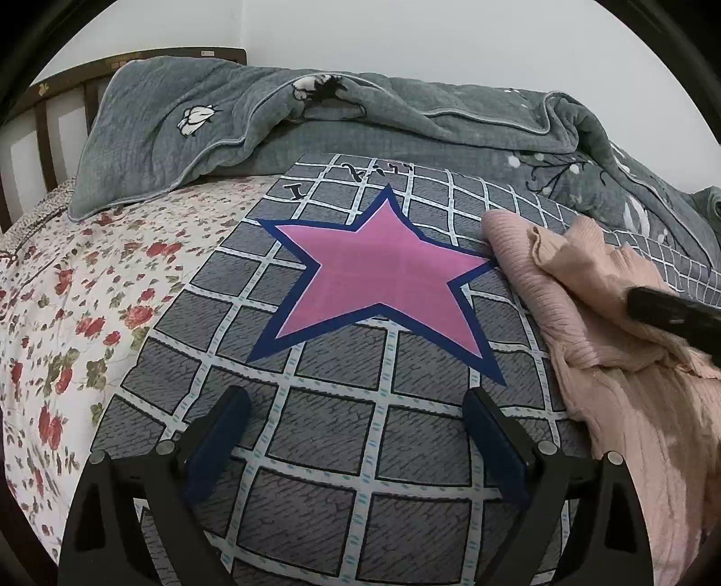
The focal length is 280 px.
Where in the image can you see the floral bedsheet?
(80, 289)

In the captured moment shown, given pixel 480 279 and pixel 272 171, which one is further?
pixel 272 171

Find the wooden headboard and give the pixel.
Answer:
[41,115]

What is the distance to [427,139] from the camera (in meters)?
0.304

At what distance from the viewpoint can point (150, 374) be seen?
0.104 meters

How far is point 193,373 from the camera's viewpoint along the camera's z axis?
0.108 metres

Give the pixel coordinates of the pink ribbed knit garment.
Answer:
(600,343)

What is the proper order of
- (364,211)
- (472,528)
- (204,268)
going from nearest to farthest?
1. (472,528)
2. (204,268)
3. (364,211)

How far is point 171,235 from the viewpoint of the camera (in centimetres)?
21.1

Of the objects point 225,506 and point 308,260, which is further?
point 308,260

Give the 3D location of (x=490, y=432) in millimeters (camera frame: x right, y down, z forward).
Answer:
(46, 41, 80)

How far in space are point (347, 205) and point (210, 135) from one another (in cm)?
26.9

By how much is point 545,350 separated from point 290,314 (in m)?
0.141

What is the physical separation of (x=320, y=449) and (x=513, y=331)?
0.388 feet

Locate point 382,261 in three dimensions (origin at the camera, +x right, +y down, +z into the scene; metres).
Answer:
(0.017, -0.033, 0.176)

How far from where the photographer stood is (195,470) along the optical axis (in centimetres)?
6.1

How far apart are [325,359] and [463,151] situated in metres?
0.338

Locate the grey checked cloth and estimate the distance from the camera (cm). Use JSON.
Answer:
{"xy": [315, 433], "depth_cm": 9.4}

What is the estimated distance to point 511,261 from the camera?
0.532ft

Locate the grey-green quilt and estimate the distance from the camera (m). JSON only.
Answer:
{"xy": [315, 117], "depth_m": 0.308}

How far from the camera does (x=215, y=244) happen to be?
194mm

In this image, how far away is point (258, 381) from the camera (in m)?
0.108
